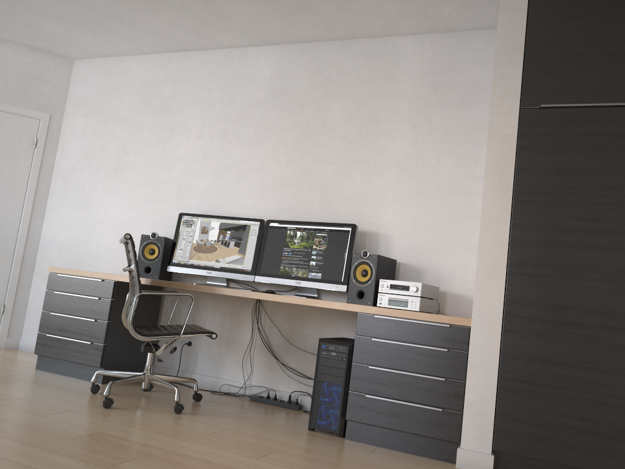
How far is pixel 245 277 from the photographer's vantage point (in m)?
3.88

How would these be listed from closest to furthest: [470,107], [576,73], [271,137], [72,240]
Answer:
[576,73]
[470,107]
[271,137]
[72,240]

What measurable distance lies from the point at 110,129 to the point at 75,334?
6.28 ft

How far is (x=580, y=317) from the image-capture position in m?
2.65

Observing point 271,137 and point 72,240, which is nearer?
point 271,137

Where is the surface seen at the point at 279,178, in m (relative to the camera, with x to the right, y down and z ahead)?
(-0.25, -0.42, 4.08)

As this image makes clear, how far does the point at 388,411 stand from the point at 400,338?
0.39m

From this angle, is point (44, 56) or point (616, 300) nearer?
point (616, 300)

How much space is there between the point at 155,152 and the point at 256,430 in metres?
2.57

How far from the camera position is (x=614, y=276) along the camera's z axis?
262 centimetres

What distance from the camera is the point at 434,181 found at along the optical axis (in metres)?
3.63

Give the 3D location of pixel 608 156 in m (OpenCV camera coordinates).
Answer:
(1.49, -0.39, 2.72)

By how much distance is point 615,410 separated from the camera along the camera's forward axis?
253 cm

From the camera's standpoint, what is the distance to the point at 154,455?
231 cm

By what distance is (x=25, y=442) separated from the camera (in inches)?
89.3

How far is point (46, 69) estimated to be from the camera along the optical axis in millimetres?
4993

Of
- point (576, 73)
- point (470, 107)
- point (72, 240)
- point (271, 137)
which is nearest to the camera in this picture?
point (576, 73)

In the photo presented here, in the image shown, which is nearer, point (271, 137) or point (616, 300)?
point (616, 300)

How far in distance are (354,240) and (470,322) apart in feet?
3.38

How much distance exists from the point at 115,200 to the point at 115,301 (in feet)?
3.91

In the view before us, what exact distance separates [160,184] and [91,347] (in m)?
1.43

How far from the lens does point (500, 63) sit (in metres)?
3.00

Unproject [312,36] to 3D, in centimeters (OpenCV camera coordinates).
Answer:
(0, -149, 408)
